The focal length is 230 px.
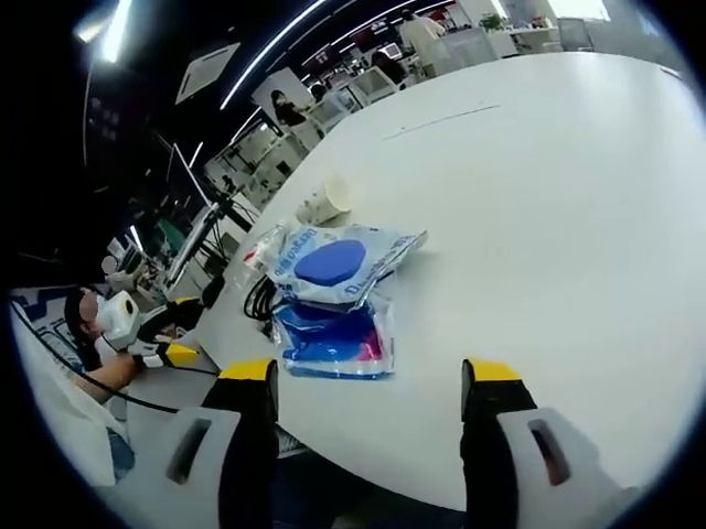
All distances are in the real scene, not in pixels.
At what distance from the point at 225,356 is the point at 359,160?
49.1 cm

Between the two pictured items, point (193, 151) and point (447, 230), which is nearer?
point (447, 230)

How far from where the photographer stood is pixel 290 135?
361.4 centimetres

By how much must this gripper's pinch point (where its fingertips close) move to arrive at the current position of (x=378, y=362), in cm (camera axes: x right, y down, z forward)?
(0.1, 3.0, 4.9)

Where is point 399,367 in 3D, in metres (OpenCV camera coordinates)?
(0.028, 0.087, 0.169)

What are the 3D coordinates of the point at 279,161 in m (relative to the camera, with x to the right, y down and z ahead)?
(-1.685, -1.922, 4.145)

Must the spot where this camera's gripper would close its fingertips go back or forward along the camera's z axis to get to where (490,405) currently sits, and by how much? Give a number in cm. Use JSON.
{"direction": "back", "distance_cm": 6.4}

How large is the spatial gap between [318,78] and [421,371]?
157.41 inches

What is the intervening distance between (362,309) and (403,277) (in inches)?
2.40

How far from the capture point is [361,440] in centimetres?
14.2

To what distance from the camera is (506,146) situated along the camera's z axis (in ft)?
0.820

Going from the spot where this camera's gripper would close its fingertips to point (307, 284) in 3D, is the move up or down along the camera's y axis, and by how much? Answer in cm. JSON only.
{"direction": "up", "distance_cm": 2.8}

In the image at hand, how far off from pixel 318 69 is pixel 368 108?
2.889m

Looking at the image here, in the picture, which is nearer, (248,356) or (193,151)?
(248,356)

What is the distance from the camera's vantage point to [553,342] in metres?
0.110

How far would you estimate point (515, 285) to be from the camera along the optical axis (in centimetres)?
15.3

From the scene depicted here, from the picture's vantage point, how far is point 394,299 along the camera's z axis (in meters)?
0.207

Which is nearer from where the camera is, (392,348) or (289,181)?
(392,348)

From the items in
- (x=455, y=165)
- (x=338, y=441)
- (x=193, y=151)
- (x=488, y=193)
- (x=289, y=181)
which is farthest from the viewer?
(x=193, y=151)

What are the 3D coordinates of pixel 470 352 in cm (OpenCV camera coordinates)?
(7.6, 6.8, 14.5)

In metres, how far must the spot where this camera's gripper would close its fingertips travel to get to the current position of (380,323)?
0.047

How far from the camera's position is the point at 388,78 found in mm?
1941

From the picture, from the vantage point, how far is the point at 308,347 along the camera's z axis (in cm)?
22.2

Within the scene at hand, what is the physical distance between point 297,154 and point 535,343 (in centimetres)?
451.9

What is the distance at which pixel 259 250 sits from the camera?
366 millimetres

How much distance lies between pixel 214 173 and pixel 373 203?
531.4 centimetres

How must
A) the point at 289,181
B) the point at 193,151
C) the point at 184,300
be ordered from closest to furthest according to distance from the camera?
the point at 184,300
the point at 289,181
the point at 193,151
